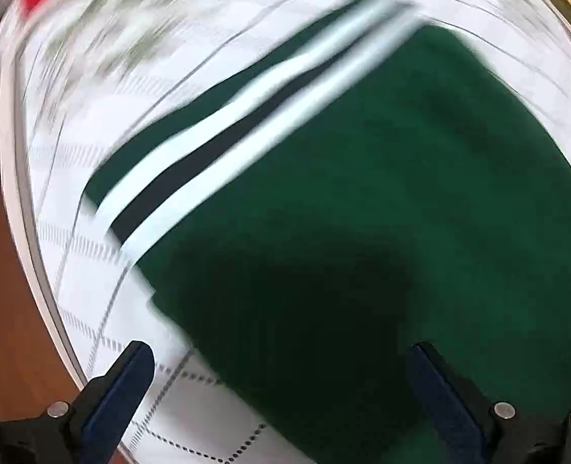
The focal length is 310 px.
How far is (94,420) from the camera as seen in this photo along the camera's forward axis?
56mm

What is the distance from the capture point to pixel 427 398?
85mm

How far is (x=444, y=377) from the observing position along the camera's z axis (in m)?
0.079

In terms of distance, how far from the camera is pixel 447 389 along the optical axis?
0.244 ft

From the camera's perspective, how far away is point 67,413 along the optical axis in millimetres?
55

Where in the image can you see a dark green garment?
(377, 233)

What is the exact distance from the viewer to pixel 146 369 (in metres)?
0.099

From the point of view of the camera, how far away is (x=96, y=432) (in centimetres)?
5.6

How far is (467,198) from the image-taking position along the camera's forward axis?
15.2 centimetres
